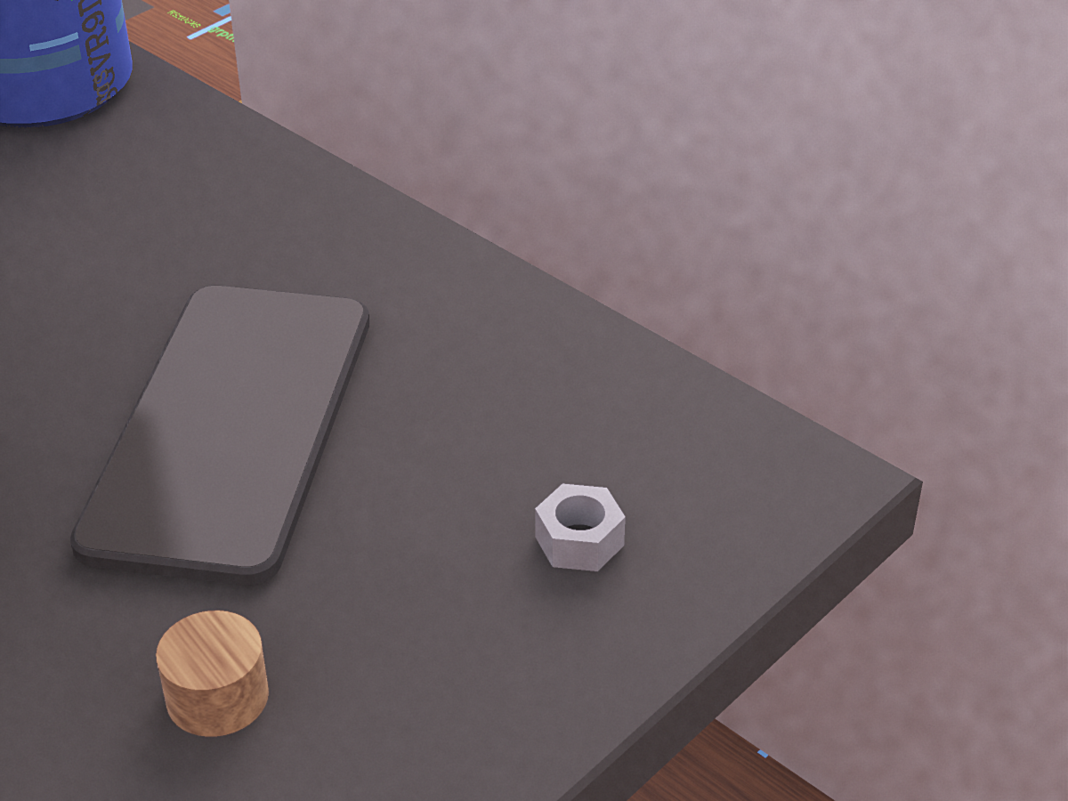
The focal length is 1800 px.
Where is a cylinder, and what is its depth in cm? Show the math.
Location: (213, 673)
Edge pixels: (202, 613), (222, 735)
Size in pixels = √((222 - 202)² + (735 - 613)²) = 124 px
Real size ≈ 3.7 cm
Distance from the camera = focal length × real size / size in pixels = 1800 × 3.7 / 124 = 53.7 cm
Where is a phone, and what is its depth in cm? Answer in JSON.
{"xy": [224, 437], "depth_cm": 62.3}
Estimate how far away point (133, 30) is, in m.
2.092
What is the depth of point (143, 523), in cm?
59.2
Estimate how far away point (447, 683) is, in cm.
55.1
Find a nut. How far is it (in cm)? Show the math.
Location: (583, 512)
Edge pixels: (536, 523), (624, 531)
Size in pixels = √((624 - 536)² + (531 - 523)²) = 88 px
Real size ≈ 2.9 cm
Distance from the camera = focal length × real size / size in pixels = 1800 × 2.9 / 88 = 59.3 cm
